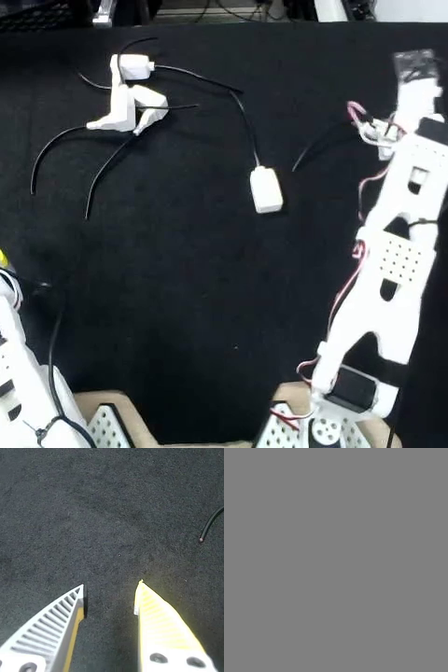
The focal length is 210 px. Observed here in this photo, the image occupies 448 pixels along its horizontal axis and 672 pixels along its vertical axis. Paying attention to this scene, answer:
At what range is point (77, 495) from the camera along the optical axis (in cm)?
21.1

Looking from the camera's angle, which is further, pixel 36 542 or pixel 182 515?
pixel 182 515

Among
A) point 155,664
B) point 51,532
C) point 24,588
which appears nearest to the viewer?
point 155,664

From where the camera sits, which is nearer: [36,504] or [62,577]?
[62,577]

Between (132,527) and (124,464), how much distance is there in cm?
8.1

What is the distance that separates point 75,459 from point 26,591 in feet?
0.51

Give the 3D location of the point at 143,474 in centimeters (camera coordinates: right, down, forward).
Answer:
(3.3, -9.1, 22.9)

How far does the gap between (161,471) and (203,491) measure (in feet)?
0.16

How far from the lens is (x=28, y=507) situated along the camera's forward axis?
20.0 centimetres

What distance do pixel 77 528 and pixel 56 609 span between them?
10.3 centimetres

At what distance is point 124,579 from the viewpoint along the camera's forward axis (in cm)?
17.7

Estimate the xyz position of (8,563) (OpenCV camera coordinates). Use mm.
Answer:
(-87, 3, 174)

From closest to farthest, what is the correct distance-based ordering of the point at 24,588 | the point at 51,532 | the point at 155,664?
the point at 155,664 → the point at 24,588 → the point at 51,532

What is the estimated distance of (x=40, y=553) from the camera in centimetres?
18.1

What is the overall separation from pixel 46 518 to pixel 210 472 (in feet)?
0.59

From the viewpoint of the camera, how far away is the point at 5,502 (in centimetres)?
20.1

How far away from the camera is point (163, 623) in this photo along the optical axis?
3.99 inches

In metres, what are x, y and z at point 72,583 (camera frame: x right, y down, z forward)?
(-0.032, 0.019, 0.172)

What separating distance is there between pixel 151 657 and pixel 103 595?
0.09 meters

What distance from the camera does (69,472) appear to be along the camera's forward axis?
0.734 feet

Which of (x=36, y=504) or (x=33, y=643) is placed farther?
(x=36, y=504)

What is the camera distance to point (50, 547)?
7.25 inches

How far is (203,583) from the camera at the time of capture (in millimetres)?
180
